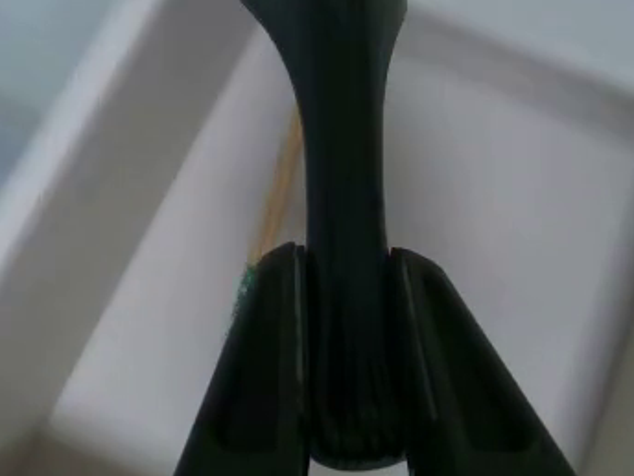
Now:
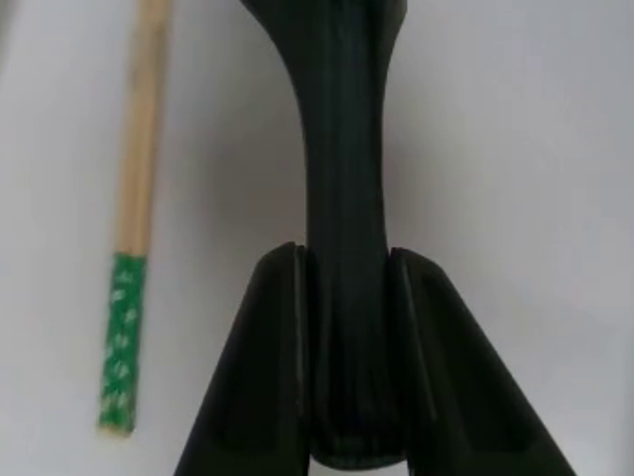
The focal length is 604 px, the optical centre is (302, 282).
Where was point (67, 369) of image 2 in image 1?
[199, 329]
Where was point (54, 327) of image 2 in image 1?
[197, 301]
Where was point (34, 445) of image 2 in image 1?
[169, 371]
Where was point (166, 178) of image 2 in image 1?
[284, 225]
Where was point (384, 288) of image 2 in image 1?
on the gripper
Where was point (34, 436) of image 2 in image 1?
[170, 366]
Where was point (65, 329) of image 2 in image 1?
[203, 304]
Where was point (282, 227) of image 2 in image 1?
hidden
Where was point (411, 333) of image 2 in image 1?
on the gripper
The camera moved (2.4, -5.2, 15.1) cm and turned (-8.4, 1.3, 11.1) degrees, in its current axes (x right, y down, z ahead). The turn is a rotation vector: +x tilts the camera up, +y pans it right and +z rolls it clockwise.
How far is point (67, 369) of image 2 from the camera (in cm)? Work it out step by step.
In image 1: (199, 329)
Lens distortion: small
Without the rotation = (199, 329) rotated by (8.4, -1.3, -11.1) degrees = (188, 261)
Disparity in x = 188 − 67 = 121 px
Pixels from centre = 188 − 302 = -114 px
Depth = (focal length × move right − pixels from centre × move ahead) / disparity = (604 × 2.4 − (-114) × 15.1) / 121 = (1449.6 − (-1721.4)) / 121 = 3171 / 121 = 26.2 cm
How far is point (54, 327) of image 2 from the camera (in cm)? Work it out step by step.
In image 1: (197, 301)
Lens distortion: small
Without the rotation = (197, 301) rotated by (8.4, -1.3, -11.1) degrees = (180, 234)
Disparity in x = 180 − 54 = 126 px
Pixels from centre = 180 − 302 = -122 px
Depth = (focal length × move right − pixels from centre × move ahead) / disparity = (604 × 2.4 − (-122) × 15.1) / 126 = (1449.6 − (-1842.2)) / 126 = 3291.8 / 126 = 26.1 cm
